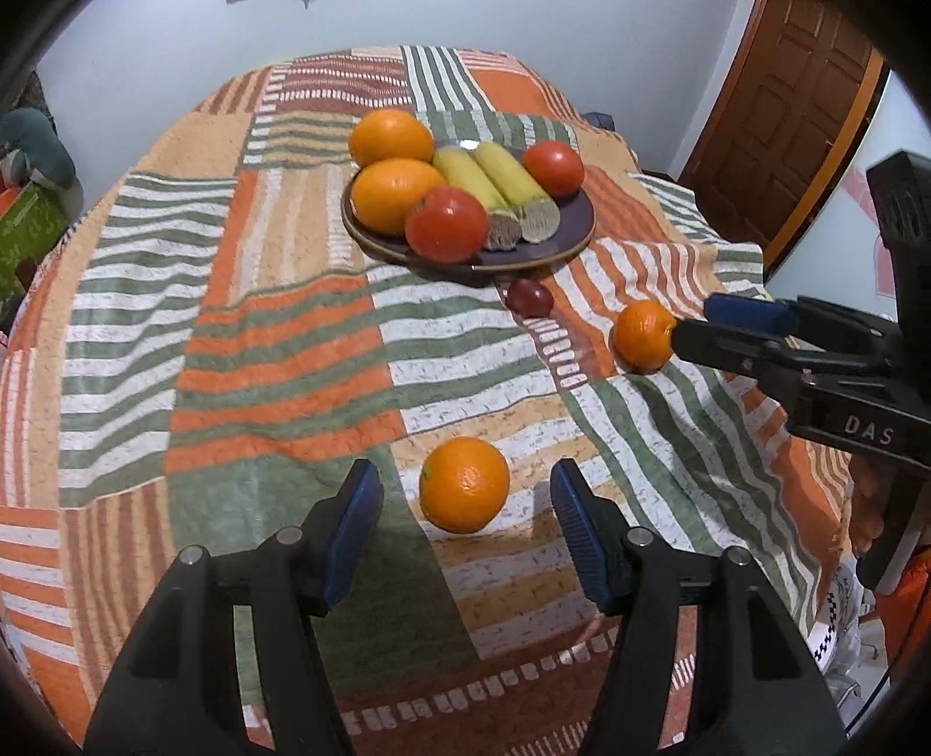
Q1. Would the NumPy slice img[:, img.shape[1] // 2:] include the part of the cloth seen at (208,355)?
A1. No

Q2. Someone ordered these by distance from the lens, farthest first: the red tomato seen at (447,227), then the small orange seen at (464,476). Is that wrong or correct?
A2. Correct

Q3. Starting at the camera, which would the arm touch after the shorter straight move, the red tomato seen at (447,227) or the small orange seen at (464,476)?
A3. The small orange

